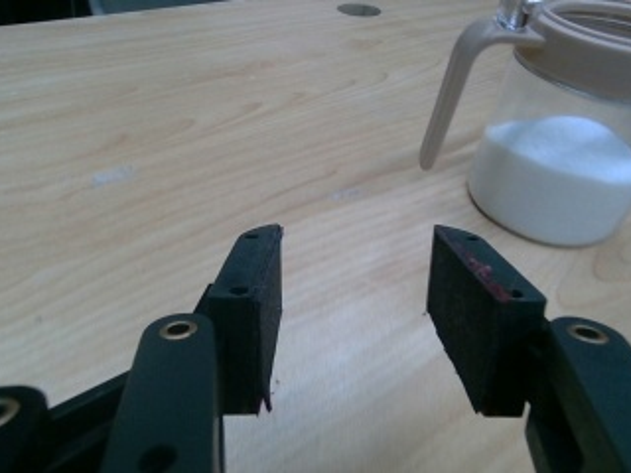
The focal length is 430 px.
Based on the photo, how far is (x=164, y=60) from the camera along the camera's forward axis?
34.5 cm

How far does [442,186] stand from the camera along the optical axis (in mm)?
241

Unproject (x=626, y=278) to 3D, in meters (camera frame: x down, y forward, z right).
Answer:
(0.020, 0.196, 0.143)

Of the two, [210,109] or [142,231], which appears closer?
[142,231]

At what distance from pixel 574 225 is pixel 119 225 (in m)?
0.215

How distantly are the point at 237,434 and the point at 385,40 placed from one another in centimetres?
38.2

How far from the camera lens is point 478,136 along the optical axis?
0.930 feet

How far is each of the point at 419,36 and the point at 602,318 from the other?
13.35 inches

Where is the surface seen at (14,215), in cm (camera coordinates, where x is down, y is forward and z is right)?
(-1.0, 20.4, -14.4)

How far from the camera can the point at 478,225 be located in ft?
0.715

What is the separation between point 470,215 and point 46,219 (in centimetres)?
21.0

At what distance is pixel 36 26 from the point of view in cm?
38.1

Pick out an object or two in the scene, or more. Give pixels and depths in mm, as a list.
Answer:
- jar (588,148): 177 mm

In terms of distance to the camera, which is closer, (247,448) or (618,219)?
(247,448)

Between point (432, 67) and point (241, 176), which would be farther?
point (432, 67)

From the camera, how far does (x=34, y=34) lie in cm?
36.8

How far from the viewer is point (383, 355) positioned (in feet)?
0.525

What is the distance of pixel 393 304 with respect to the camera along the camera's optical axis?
0.585 ft
